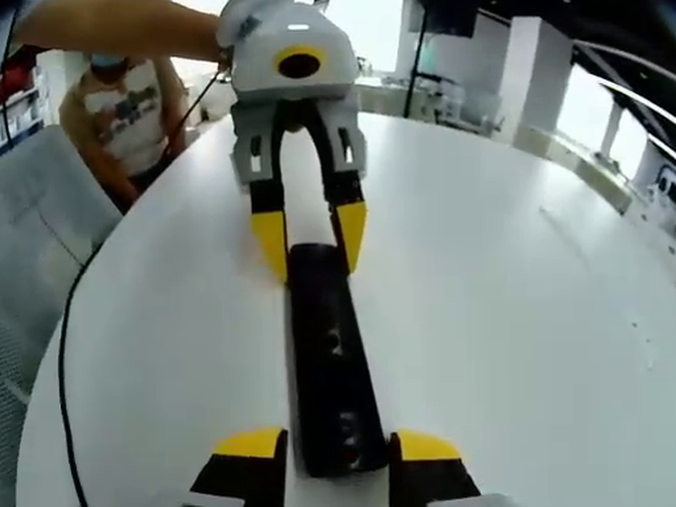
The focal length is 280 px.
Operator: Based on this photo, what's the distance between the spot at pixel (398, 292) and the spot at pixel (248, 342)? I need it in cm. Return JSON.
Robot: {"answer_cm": 11}
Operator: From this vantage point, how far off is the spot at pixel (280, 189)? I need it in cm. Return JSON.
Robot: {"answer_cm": 18}
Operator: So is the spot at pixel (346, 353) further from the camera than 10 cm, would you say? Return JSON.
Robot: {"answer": true}
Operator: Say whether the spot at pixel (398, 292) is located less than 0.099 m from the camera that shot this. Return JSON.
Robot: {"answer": false}
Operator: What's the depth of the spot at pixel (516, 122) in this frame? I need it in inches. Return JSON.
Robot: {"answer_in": 103}
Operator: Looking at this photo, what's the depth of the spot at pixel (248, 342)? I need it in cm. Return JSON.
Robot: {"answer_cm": 16}
